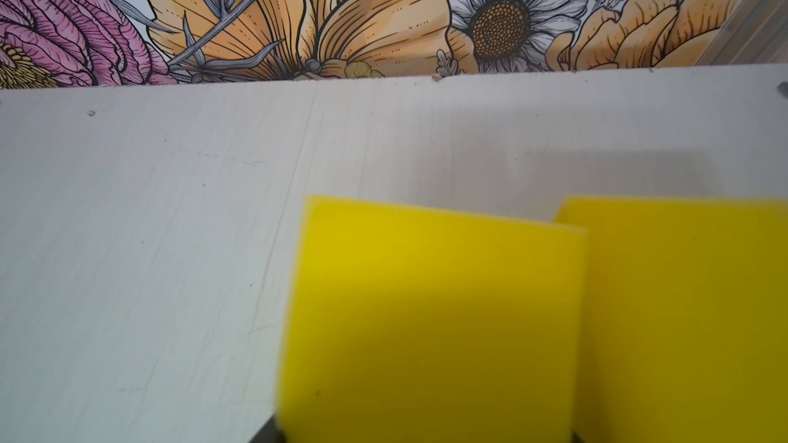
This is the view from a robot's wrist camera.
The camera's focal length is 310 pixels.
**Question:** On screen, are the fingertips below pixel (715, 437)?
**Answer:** no

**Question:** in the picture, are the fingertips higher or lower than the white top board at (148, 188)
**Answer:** lower

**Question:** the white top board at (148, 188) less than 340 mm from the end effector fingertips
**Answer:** yes

